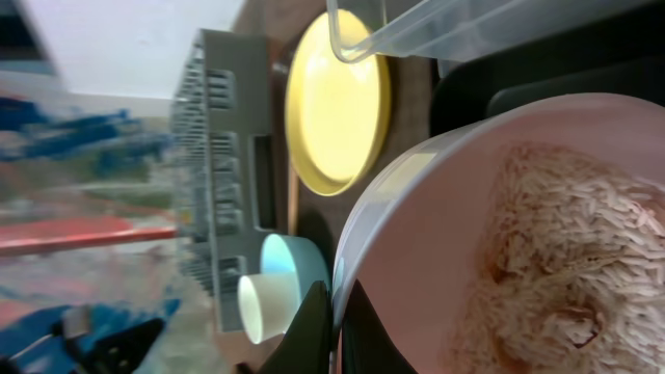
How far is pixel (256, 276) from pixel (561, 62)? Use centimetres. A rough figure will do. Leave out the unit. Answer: 34
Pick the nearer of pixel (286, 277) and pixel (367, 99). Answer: pixel (367, 99)
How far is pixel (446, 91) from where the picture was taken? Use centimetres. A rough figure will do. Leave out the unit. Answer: 20
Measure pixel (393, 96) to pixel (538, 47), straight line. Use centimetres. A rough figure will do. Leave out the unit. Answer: 14
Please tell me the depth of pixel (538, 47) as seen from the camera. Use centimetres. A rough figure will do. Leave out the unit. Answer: 15
